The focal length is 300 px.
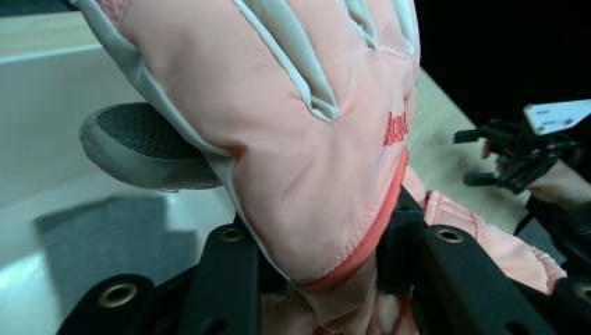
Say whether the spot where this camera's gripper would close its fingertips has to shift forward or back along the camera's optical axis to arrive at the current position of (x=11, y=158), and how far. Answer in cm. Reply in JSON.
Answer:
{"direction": "forward", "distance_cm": 10.1}

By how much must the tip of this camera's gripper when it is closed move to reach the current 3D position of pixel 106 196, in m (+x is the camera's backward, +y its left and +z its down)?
(-0.162, 0.183, 0.018)

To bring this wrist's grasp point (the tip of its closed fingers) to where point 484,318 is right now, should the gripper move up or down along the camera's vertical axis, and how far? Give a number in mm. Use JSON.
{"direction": "down", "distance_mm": 17}

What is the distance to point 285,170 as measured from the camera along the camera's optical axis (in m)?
0.07

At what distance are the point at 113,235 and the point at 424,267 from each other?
0.27 metres

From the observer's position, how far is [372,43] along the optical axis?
85mm

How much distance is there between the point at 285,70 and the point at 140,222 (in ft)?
0.86

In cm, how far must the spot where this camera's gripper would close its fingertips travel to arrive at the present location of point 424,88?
59.3

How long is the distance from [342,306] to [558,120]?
47.2cm

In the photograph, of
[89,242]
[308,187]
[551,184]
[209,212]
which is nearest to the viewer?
[308,187]

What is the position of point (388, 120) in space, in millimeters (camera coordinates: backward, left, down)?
(-82, -25, -13)

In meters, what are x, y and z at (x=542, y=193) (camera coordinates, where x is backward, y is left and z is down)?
(-0.469, -0.386, 0.040)

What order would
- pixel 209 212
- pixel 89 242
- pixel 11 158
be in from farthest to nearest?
pixel 209 212 > pixel 89 242 > pixel 11 158

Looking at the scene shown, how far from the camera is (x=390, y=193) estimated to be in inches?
3.12

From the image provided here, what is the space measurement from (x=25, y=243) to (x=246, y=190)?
0.27 metres

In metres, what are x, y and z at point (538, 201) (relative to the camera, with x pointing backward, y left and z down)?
(-0.532, -0.431, 0.060)

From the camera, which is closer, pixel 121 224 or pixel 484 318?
pixel 484 318

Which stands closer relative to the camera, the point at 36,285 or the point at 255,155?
the point at 255,155

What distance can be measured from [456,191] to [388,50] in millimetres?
490

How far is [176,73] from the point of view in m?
0.06

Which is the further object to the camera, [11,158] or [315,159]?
[11,158]

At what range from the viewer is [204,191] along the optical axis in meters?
0.32

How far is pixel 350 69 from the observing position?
77mm

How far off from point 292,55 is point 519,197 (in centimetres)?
67.2

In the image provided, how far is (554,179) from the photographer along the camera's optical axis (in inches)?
17.69

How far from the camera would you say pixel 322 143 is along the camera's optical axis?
7.3 centimetres

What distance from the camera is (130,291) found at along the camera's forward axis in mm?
58
